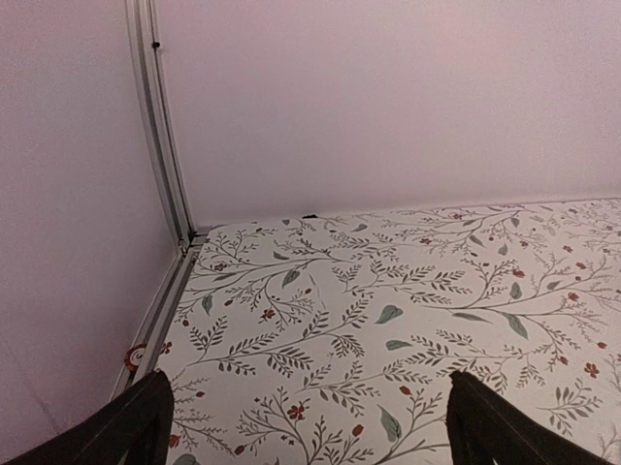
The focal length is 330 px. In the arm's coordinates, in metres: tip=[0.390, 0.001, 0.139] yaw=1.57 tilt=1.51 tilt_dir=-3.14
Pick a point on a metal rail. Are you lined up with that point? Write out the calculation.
Metal rail: at (160, 127)
Spot straight below the gripper: below the picture
Gap right in the picture ~ -0.205 m
Gap up in the picture ~ 0.377 m
Picture right, in the arm's axes = (cos(yaw), sin(yaw)) = (cos(1.57), sin(1.57)) = (0.001, 1.000)
Picture up, in the arm's axes = (-sin(yaw), cos(yaw)) = (-1.000, 0.001)
Move = gap right * picture right + gap up * picture up = -0.205 * (0.001, 1.000) + 0.377 * (-1.000, 0.001) = (-0.377, -0.205) m
Target = tip + move = (0.390, 0.001) + (-0.377, -0.205) = (0.013, -0.204) m
Length of the move = sqrt((-0.377)**2 + (-0.205)**2) = 0.429 m
Lined up (within 0.02 m)? 0.429 >= 0.02, so no
